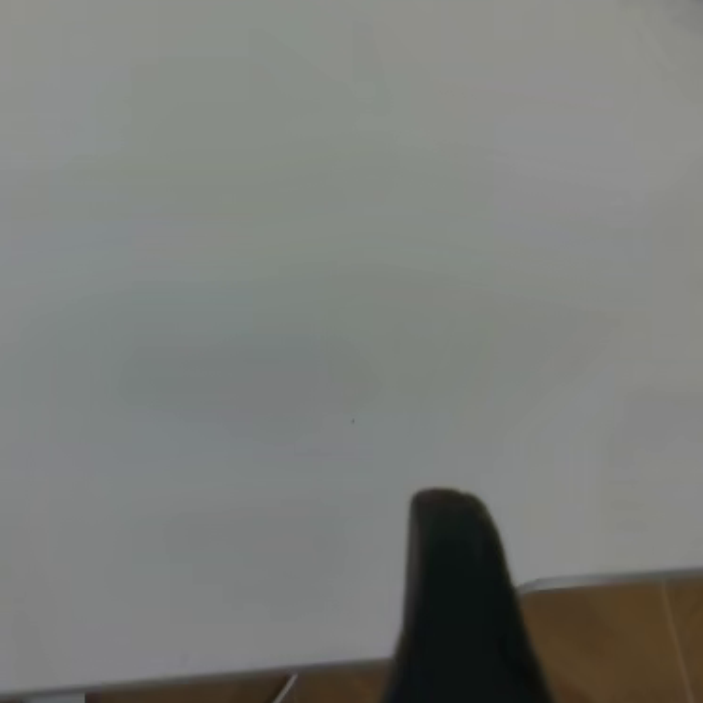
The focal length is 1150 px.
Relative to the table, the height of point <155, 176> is 0.0 inches.
